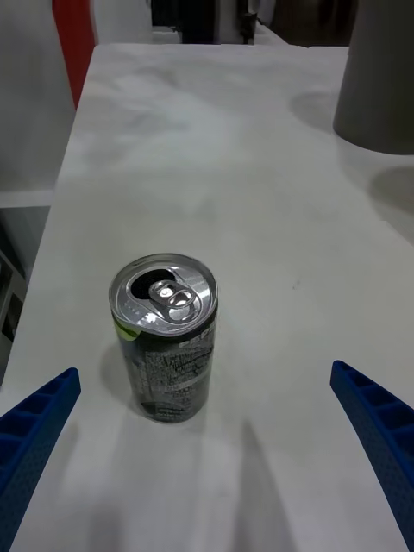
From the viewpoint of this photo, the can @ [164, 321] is 15.2 cm away.
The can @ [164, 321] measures 4.7 cm across.
